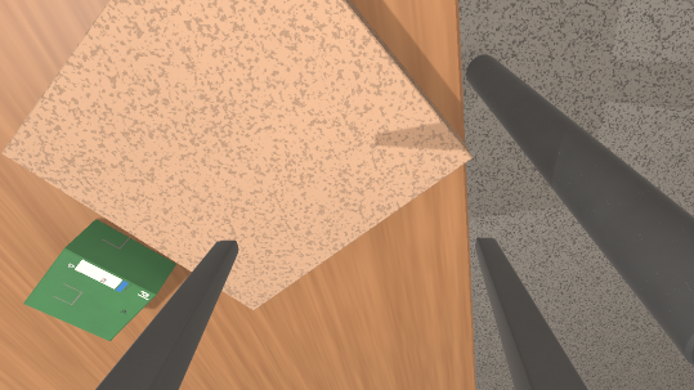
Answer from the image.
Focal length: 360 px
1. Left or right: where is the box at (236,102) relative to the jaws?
left
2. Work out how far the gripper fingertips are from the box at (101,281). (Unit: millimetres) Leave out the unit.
197
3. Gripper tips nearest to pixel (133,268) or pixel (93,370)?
pixel (133,268)
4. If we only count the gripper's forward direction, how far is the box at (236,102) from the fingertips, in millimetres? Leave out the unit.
76
